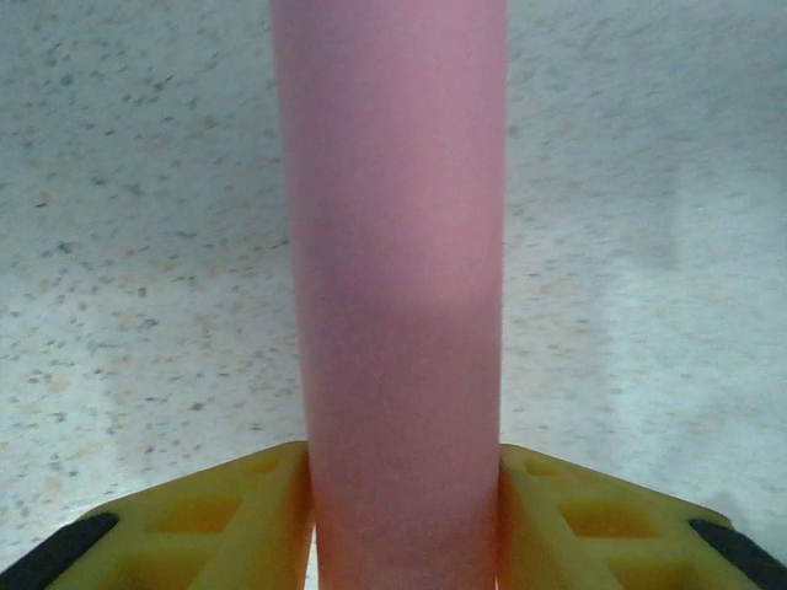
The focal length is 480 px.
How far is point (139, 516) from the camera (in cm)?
6.4
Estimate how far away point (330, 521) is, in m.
0.09
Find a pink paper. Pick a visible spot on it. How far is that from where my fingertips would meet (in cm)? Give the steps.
Where the fingertips would meet: at (400, 470), depth ≈ 9.3 cm
Pink paper: at (391, 86), depth ≈ 7.2 cm
Ahead = object depth − fingertip depth = 7.2 − 9.3 = -2.1 cm
Right of the fingertips ≈ -0.2 cm
Down from the fingertips ≈ -6.6 cm
Straight-line distance = √(ahead² + right² + down²) = √((-2.1)² + (-0.2)² + (-6.6)²) = 6.9 cm
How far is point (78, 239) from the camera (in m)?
0.17
